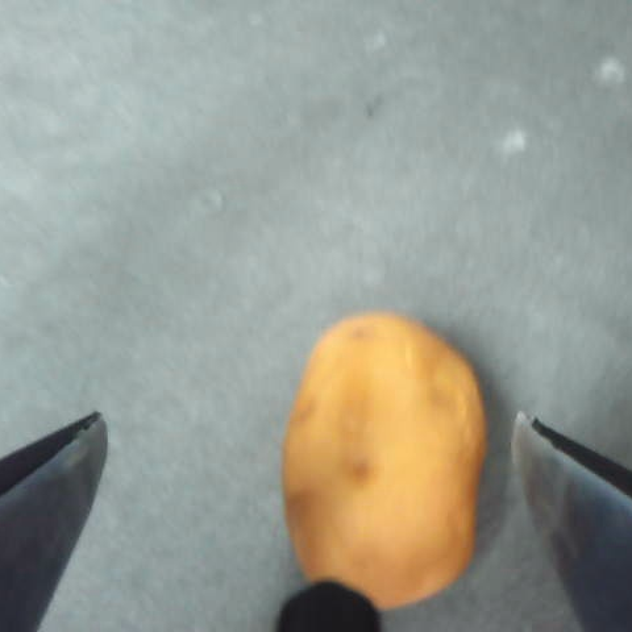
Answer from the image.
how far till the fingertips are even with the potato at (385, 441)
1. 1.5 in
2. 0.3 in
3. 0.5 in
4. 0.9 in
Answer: 4. 0.9 in
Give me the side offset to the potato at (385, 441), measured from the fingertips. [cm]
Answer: Right: 1.8 cm.
